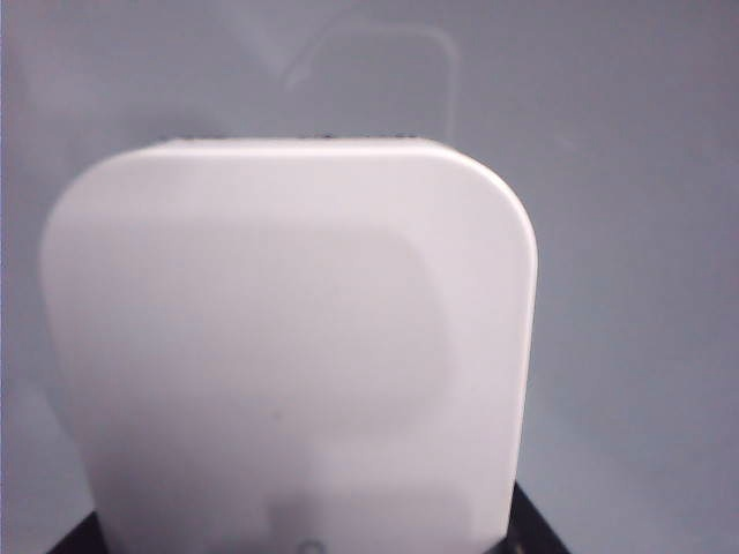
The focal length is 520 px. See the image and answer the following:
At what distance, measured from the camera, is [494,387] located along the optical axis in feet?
0.24

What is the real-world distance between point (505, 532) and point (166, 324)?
5.7cm

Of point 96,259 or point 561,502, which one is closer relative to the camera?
point 96,259

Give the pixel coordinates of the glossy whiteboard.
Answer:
(624, 172)

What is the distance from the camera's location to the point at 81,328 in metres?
0.07

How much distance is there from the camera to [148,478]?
0.07 metres

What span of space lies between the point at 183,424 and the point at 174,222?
28 millimetres

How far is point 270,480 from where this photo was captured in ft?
0.25

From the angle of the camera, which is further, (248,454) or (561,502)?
(561,502)

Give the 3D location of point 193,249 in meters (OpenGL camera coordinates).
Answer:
(-0.023, 0.003, -0.067)

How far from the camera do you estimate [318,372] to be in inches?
2.85

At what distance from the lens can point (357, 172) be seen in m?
0.07

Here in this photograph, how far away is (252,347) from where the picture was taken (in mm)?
71

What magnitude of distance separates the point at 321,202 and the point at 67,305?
34mm

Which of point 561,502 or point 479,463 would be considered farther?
point 561,502

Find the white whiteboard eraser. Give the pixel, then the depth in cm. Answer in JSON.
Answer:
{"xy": [289, 346], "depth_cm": 7.1}

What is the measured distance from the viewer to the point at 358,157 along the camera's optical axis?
0.212ft

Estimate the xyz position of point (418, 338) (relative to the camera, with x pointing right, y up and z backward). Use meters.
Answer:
(0.006, -0.009, -0.072)

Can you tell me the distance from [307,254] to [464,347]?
25 mm
